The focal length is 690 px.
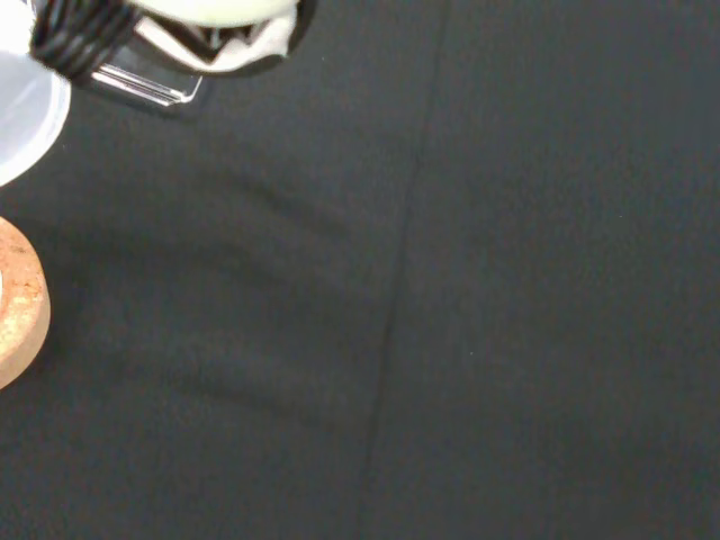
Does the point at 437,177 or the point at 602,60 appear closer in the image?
the point at 437,177

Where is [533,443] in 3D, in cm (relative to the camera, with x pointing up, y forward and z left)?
(-8.8, 35.0, -8.6)

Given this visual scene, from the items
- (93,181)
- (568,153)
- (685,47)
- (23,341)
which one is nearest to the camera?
(23,341)

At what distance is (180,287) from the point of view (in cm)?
32.5

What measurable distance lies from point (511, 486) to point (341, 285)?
129mm

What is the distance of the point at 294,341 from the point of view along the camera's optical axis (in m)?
0.332

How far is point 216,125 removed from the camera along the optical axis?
0.368 m

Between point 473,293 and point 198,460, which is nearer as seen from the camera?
point 198,460

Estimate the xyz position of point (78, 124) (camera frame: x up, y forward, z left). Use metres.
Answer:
(0.073, 0.344, 0.141)

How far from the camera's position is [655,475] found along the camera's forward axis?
36.4 centimetres

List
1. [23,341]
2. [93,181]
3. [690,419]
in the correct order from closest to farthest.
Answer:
1. [23,341]
2. [93,181]
3. [690,419]

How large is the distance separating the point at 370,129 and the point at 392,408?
6.45 inches

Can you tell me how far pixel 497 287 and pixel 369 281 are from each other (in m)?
0.076

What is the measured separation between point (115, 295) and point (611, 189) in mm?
306

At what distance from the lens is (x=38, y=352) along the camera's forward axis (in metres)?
0.294

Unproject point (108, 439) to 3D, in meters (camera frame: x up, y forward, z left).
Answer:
(-0.070, 0.288, 0.106)

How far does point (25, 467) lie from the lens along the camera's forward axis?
27.4 centimetres

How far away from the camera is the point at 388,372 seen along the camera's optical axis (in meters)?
0.341

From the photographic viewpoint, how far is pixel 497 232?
1.307 feet

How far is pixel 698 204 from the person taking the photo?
0.461 m

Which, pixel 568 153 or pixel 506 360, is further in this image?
pixel 568 153

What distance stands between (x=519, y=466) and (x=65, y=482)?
207 mm

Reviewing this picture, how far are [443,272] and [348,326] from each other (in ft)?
0.217
